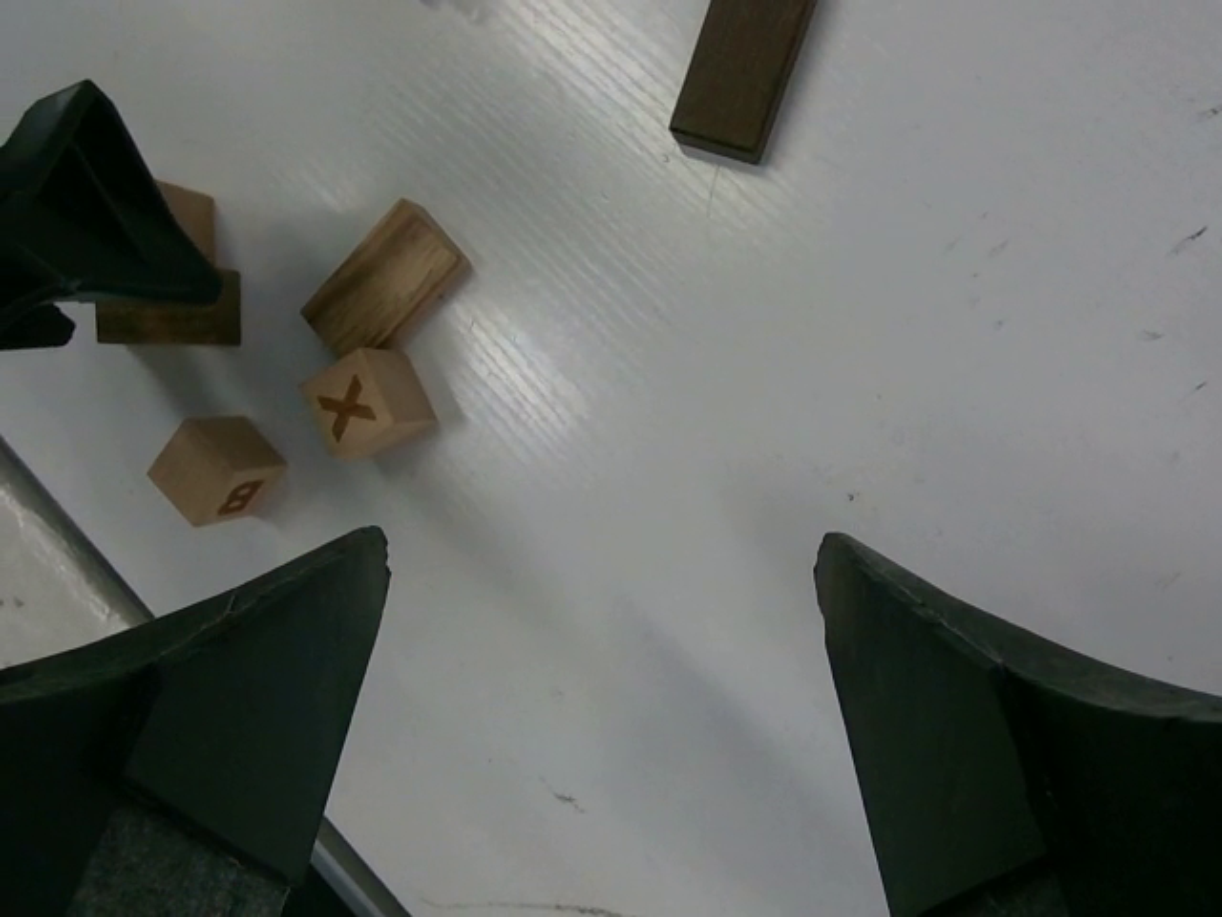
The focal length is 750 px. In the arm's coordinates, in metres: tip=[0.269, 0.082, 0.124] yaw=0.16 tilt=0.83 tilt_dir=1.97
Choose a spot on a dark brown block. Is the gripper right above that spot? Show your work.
Dark brown block: at (749, 46)
Going straight down, the gripper lands at: (697, 482)
Error right in the picture ≈ 0.018 m
Error up in the picture ≈ 0.137 m
Picture right, in the arm's axes = (cos(yaw), sin(yaw)) = (cos(0.16), sin(0.16)) = (0.987, 0.159)
Picture up, in the arm's axes = (-sin(yaw), cos(yaw)) = (-0.159, 0.987)
Move = error right · picture right + error up · picture up = 0.018 · (0.987, 0.159) + 0.137 · (-0.159, 0.987) = (-0.004, 0.138) m
New position = tip + move = (0.269, 0.082) + (-0.004, 0.138) = (0.265, 0.220) m
Distance to move = √((-0.004)² + 0.138²) = 0.138 m
Lined up (within 0.02 m)? 0.138 ≥ 0.02, so no
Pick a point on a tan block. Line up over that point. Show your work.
Tan block: at (218, 467)
Going straight down, the gripper lands at: (697, 482)
Error right in the picture ≈ -0.173 m
Error up in the picture ≈ 0.004 m
Picture right, in the arm's axes = (cos(yaw), sin(yaw)) = (cos(0.16), sin(0.16)) = (0.987, 0.159)
Picture up, in the arm's axes = (-sin(yaw), cos(yaw)) = (-0.159, 0.987)
Move = error right · picture right + error up · picture up = -0.173 · (0.987, 0.159) + 0.004 · (-0.159, 0.987) = (-0.171, -0.024) m
New position = tip + move = (0.269, 0.082) + (-0.171, -0.024) = (0.098, 0.058) m
Distance to move = √((-0.171)² + (-0.024)²) = 0.173 m
Lined up before moving (within 0.02 m)? 0.173 ≥ 0.02, so no
